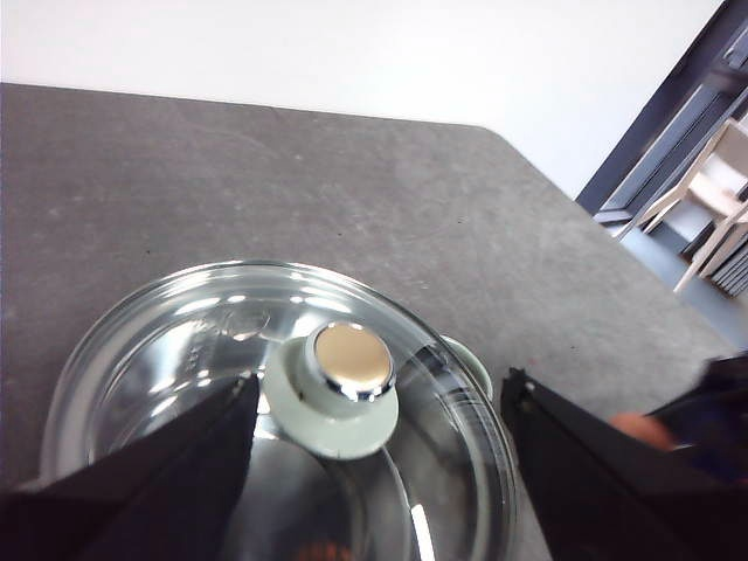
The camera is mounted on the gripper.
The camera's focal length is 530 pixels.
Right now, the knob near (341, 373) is 11.4 centimeters from the gripper tips.
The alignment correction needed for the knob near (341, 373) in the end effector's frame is 1.9 centimeters left and 5.3 centimeters down.
